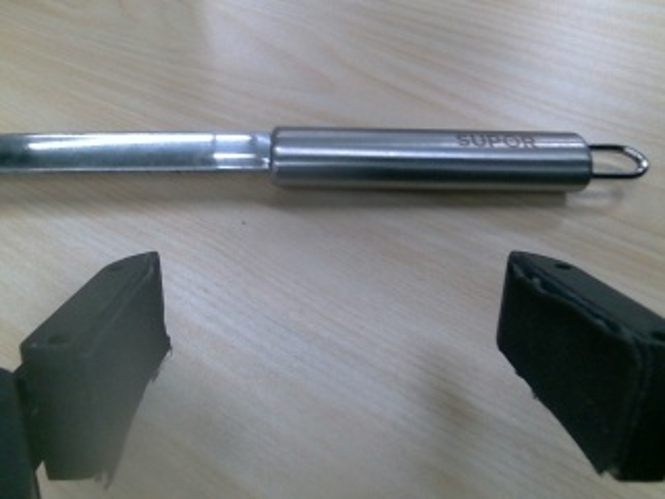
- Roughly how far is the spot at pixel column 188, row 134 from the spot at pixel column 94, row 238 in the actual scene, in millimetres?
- 46 mm
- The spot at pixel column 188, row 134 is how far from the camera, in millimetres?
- 148 mm
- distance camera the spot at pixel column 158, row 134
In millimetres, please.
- 147 mm
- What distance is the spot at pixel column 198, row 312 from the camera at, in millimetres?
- 127 mm
